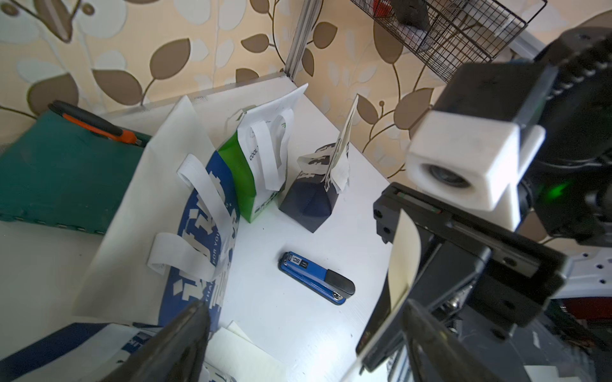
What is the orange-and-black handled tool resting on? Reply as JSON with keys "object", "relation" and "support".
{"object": "orange-and-black handled tool", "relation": "on", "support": "dark green case"}
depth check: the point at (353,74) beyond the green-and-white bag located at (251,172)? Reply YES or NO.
YES
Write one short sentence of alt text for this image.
A robot gripper and camera unit over a white table holding paper bags, a stapler and a green case, with leaf-patterned wallpaper behind.
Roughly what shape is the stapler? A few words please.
Long and narrow, rounded ends
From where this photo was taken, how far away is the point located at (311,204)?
~0.436 m
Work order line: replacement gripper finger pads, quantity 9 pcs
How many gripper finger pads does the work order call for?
The work order calls for 9 pcs of replacement gripper finger pads.
